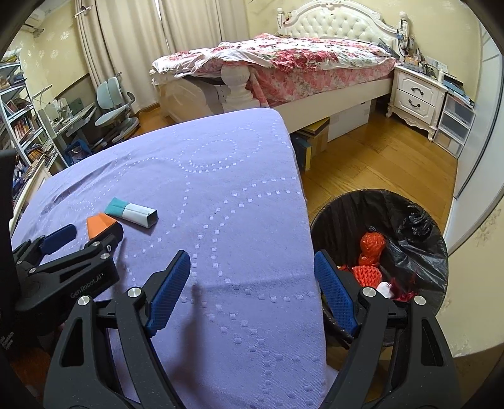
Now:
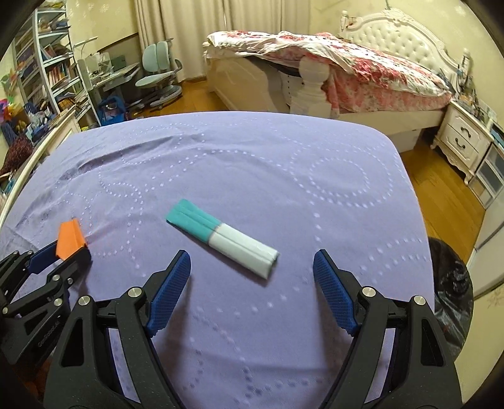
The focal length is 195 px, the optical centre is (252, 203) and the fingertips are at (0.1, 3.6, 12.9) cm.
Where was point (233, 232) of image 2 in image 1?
[133, 205]
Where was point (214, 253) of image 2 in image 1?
[126, 222]
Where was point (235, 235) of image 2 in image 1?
[133, 207]
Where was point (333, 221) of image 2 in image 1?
[199, 183]
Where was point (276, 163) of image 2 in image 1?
[170, 158]
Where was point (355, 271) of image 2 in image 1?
[209, 213]
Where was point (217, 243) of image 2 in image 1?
[125, 214]
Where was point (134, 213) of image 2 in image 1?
[88, 216]
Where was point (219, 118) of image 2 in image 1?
[143, 138]
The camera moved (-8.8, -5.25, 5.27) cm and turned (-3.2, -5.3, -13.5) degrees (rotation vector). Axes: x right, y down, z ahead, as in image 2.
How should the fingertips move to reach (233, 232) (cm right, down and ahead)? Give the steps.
Same point in image 1: (133, 205)
Lens distortion: too large to triangulate
Depth ≈ 12.6 cm
Right of the camera = (x - centre x) * depth / focal length = (233 - 252) * 12.6 / 195 = -1.2 cm
Down from the camera = (y - centre y) * depth / focal length = (232 - 203) * 12.6 / 195 = 1.9 cm
Offset = (right, down, depth) - fingertips = (-1.2, 1.9, 12.6) - (0.1, 3.6, 12.9) = (-1.3, -1.7, -0.3) cm
Between the fingers? maybe
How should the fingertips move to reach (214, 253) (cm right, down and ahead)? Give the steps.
Same point in image 1: (126, 222)
Lens distortion: significant, but it mostly cancels in the depth
With the camera's turn undone = (126, 222) rotated by (3.2, 5.3, 13.5) degrees = (150, 184)
Parallax in y = 184 - 253 = -69 px
Pixels from centre = 184 - 203 = -19 px
Depth = (focal length * move down - pixels from centre * move ahead) / parallax = (195 * (-5.25) - (-19) * 5.27) / (-69) = (-1023.75 - (-100.13)) / (-69) = -923.62 / (-69) = 13.4 cm
Right of the camera = (x - centre x) * depth / focal length = (214 - 252) * 13.4 / 195 = -2.6 cm
Down from the camera = (y - centre y) * depth / focal length = (253 - 203) * 13.4 / 195 = 3.4 cm
Offset = (right, down, depth) - fingertips = (-2.6, 3.4, 13.4) - (0.1, 3.6, 12.9) = (-2.7, -0.2, 0.5) cm
Between the fingers? maybe
